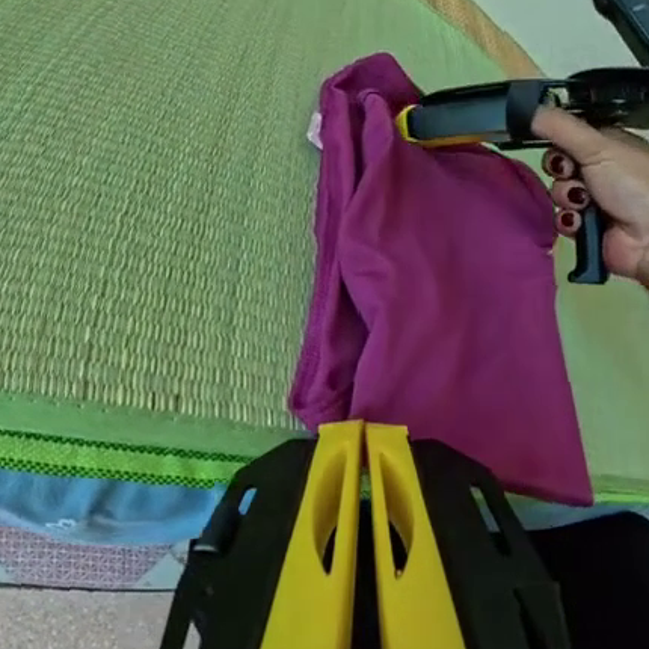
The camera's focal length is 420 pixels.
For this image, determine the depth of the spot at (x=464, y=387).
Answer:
Depth: 28.2 cm.
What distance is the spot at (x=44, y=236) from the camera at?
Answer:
Somewhere near 19.2 cm.
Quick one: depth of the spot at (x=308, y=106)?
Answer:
Estimated at 35.9 cm.
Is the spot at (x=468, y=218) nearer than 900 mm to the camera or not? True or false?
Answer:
True
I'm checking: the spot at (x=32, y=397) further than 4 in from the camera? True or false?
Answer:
True
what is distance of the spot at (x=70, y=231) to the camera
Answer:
Maybe 20.1 cm.
